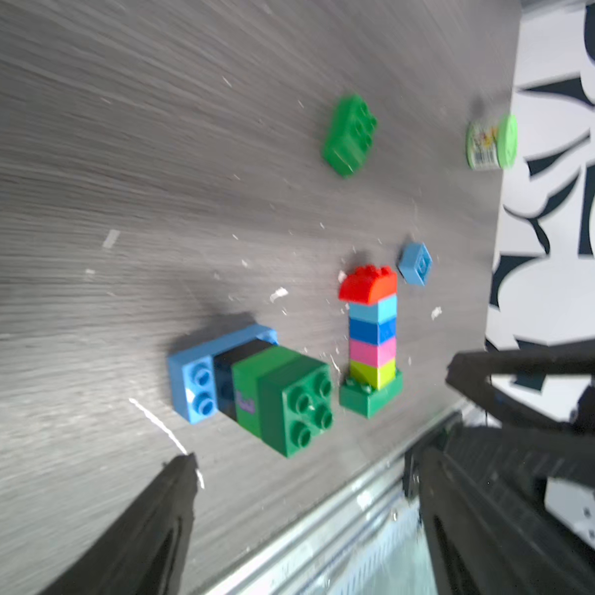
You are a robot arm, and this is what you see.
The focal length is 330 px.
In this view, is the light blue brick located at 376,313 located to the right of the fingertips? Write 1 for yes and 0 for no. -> 1
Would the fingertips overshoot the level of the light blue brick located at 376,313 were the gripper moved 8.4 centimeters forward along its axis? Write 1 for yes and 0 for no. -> 0
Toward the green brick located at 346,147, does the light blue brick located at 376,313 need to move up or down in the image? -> Up
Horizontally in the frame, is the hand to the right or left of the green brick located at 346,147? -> Left
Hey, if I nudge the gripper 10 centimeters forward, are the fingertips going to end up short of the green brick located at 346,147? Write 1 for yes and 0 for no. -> 1
